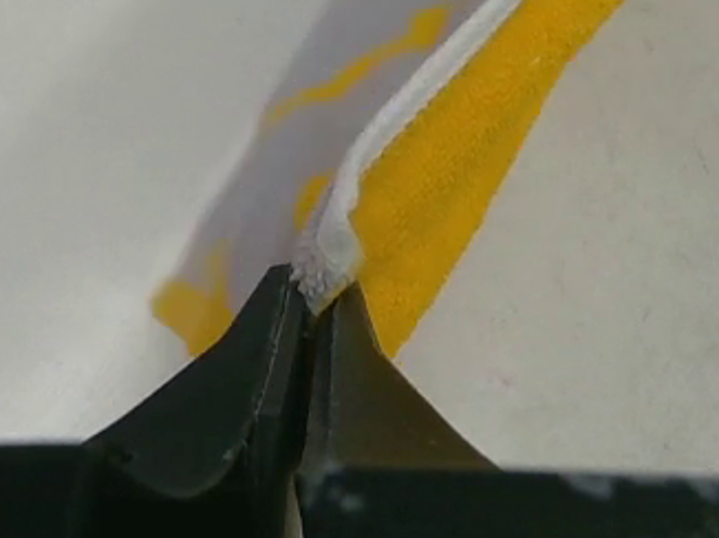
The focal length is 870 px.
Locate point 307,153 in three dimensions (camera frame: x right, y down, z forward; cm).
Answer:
(-2.3, -5.1, 37.7)

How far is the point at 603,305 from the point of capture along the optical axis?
398 millimetres

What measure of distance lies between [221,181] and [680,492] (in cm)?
34.5

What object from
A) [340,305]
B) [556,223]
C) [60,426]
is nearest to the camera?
[340,305]

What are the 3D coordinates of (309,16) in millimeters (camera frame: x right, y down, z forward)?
(-22, -114, 382)

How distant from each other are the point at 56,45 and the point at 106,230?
0.08m

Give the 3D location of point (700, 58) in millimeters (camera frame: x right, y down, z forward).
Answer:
(166, -103, 418)

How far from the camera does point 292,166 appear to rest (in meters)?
0.38

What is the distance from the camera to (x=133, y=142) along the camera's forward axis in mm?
363

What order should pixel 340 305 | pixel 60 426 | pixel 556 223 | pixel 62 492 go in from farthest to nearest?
pixel 556 223
pixel 60 426
pixel 340 305
pixel 62 492

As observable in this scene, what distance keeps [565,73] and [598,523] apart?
39.4 centimetres

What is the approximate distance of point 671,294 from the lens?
405mm

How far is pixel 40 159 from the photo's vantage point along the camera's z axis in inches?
13.97

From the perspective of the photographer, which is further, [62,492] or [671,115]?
[671,115]

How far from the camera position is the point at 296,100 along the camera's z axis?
1.239 feet

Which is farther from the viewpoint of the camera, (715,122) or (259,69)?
(715,122)

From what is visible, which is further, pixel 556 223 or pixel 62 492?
pixel 556 223

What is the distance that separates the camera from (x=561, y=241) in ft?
1.30

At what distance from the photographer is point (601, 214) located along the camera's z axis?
15.81 inches

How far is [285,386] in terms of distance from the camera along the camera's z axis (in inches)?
3.85

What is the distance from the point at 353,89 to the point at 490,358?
5.24 inches

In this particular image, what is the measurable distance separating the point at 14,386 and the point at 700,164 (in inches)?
12.70

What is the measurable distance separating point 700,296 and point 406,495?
40.4 cm
